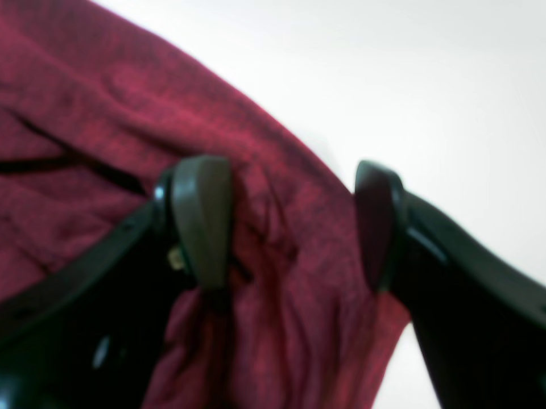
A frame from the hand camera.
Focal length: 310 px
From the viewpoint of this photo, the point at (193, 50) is 5.4 inches away.
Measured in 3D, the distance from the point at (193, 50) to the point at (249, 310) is 4.3 inches.
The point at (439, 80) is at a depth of 5.4 inches.
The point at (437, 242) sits 2.7 inches from the camera.
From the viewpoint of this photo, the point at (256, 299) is 4.5 inches away.
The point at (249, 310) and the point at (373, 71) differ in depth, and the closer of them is the point at (249, 310).
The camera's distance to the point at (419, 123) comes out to 5.3 inches.
